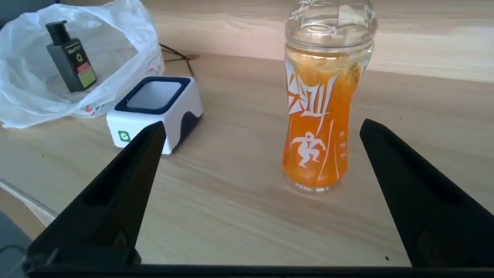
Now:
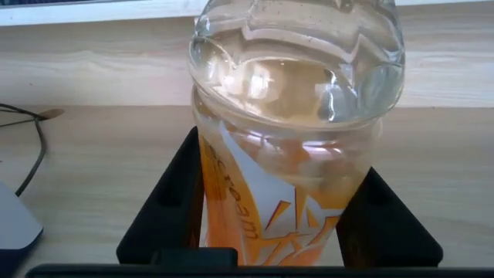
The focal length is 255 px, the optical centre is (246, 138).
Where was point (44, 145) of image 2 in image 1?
[193, 75]
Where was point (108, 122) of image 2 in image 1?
[231, 65]
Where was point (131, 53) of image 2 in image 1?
[254, 16]
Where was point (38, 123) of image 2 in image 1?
[188, 61]
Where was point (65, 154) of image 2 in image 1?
[206, 81]
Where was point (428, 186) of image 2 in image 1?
[465, 131]
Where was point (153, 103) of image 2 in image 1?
[262, 56]
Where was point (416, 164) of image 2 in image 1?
[463, 118]
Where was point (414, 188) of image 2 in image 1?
[452, 131]
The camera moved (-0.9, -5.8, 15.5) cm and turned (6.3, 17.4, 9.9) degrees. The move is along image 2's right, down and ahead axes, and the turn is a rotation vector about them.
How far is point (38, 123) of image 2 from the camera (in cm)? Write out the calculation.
In image 1: (188, 61)
Lens distortion: small
Corrected for the turn = (188, 61) rotated by (-6.3, -17.4, -9.9) degrees = (89, 102)
Disparity in x = 89 - 38 = 51 px
Pixels from centre = 89 - 246 = -157 px
Depth = (focal length * move right - pixels from centre * move ahead) / disparity = (255 * (-0.9) - (-157) * 15.5) / 51 = (-229.5 - (-2433.5)) / 51 = 2204 / 51 = 43.2 cm
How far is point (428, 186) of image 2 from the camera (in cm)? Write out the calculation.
In image 1: (465, 131)
Lens distortion: small
Corrected for the turn = (465, 131) rotated by (-6.3, -17.4, -9.9) degrees = (354, 133)
Disparity in x = 354 - 428 = -74 px
Pixels from centre = 354 - 246 = 108 px
Depth = (focal length * move right - pixels from centre * move ahead) / disparity = (255 * (-0.9) - 108 * 15.5) / (-74) = (-229.5 - 1674) / (-74) = -1903.5 / (-74) = 25.7 cm
